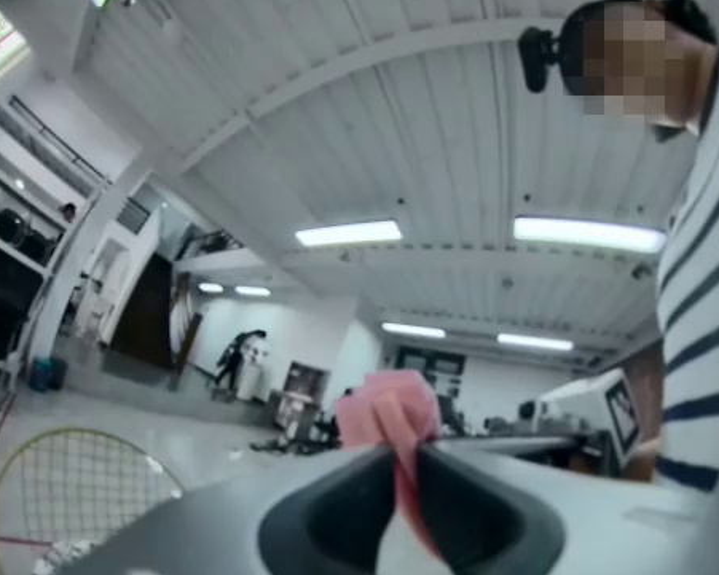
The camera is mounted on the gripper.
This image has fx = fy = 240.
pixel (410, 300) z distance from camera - 4025 mm
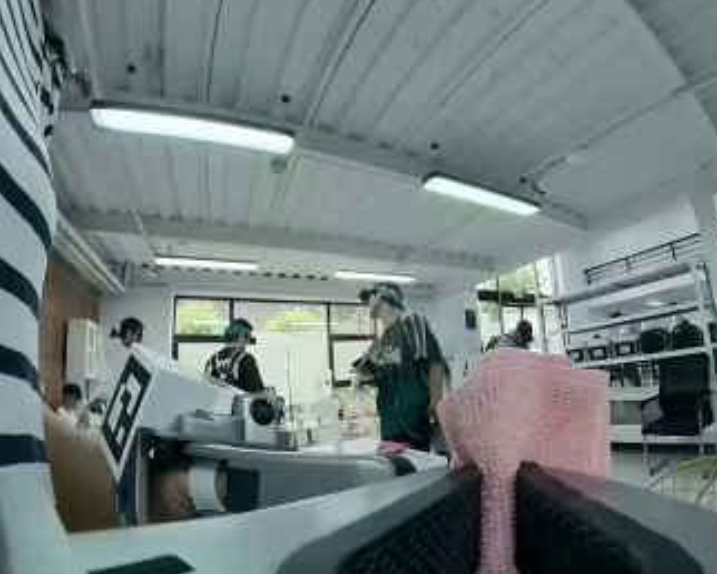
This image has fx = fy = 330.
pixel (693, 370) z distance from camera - 1759 mm
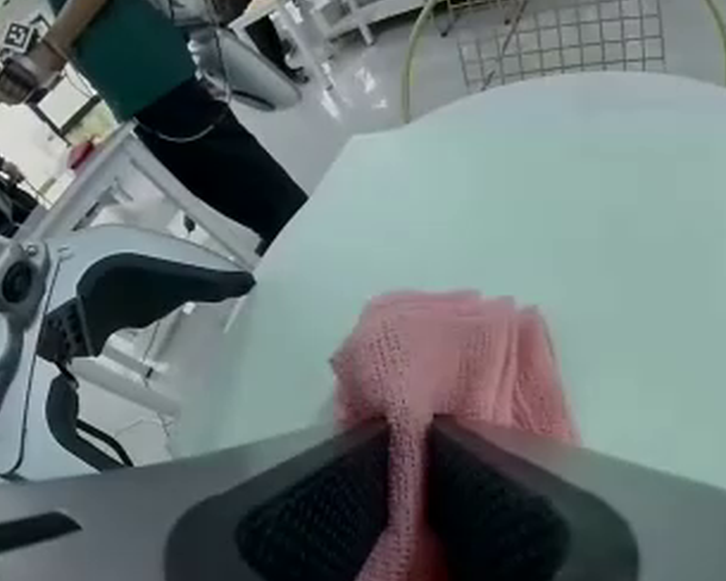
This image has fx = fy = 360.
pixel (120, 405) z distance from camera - 1569 mm
